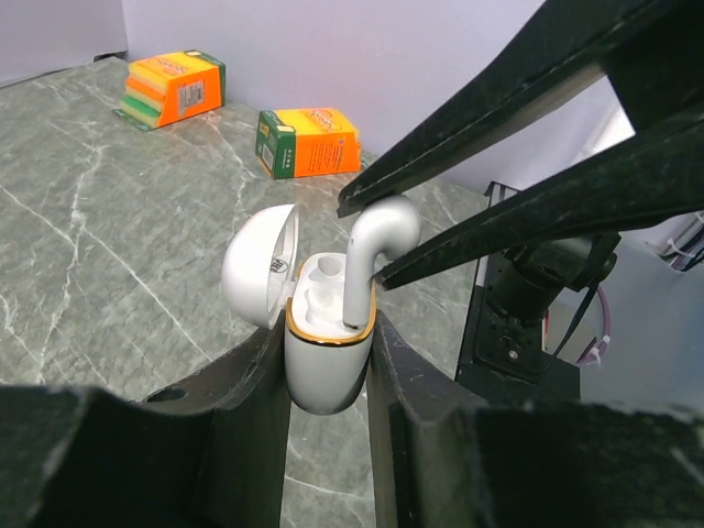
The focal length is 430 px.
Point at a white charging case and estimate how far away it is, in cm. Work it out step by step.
Position in the image: (326, 354)
Opposite edges: (249, 219), (360, 387)
Apparent size = √((360 − 249)² + (387 − 219)²) = 201 px
Real size ≈ 5.3 cm
Depth = focal length × real size / apparent size = 430 × 5.3 / 201 = 11.3 cm
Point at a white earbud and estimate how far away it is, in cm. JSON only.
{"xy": [387, 228], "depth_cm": 9.1}
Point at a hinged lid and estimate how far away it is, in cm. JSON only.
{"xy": [260, 257], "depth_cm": 10.4}
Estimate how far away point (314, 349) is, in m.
0.104
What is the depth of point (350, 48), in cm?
66.7
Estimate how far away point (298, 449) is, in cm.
33.4
